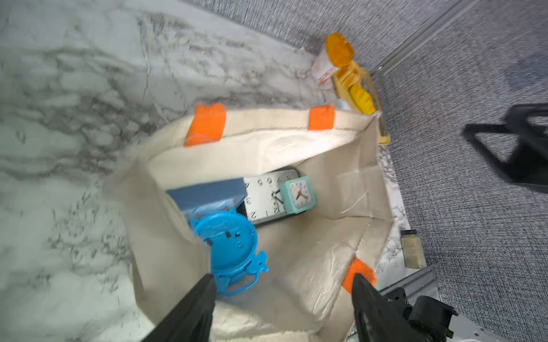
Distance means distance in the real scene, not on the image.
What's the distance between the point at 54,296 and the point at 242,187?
~26.3 centimetres
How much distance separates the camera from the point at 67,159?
Approximately 27.8 centimetres.
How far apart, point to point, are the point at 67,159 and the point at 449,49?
Straight line: 98.0 centimetres.
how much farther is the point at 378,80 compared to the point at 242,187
The point at 378,80 is 51.6 centimetres farther back.
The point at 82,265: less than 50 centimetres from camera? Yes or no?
Yes.
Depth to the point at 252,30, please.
53.4 centimetres or so.
